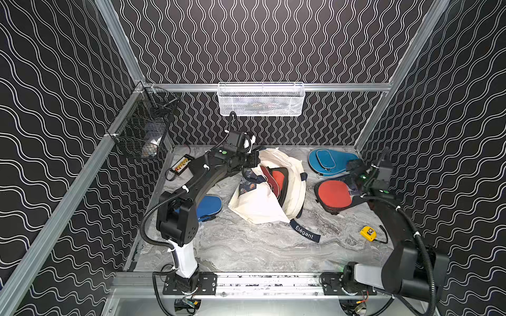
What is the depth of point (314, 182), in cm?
106.4
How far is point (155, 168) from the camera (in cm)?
109.1
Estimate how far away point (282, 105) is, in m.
0.972
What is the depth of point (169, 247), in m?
0.532
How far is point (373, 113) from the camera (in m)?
1.064
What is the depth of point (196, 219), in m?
0.517
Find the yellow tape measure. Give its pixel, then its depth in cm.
(369, 233), 86.6 cm
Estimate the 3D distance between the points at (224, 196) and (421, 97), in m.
0.954
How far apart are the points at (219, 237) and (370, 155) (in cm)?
95.2
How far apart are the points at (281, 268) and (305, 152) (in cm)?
68.0
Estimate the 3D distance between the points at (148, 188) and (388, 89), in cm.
129.1
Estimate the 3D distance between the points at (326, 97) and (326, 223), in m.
0.633
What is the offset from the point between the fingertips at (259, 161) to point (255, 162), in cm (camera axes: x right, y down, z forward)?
-2.1, 0.7, -11.0
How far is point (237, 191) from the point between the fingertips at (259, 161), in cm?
19.3
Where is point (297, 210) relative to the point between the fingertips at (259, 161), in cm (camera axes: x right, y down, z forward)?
15.9, 21.2, -3.5
